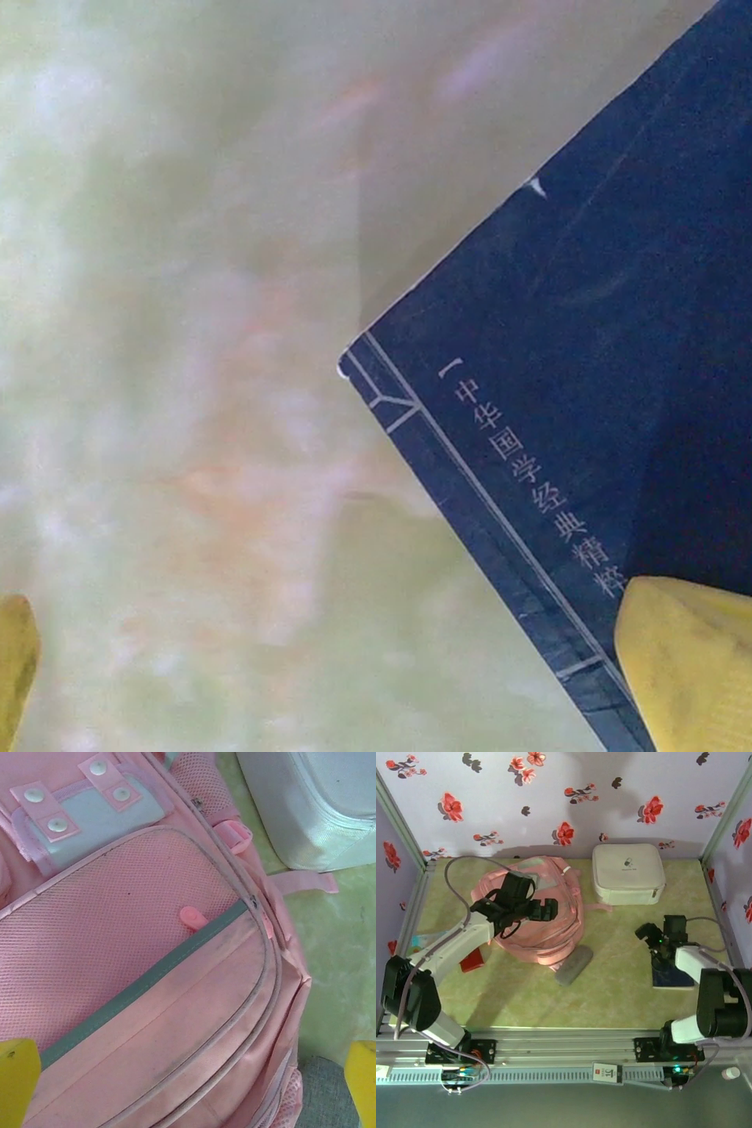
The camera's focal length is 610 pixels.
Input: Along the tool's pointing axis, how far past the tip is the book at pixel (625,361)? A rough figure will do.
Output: 2 cm
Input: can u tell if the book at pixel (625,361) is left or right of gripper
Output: Right
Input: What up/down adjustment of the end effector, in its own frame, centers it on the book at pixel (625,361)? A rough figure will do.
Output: Up by 3 cm
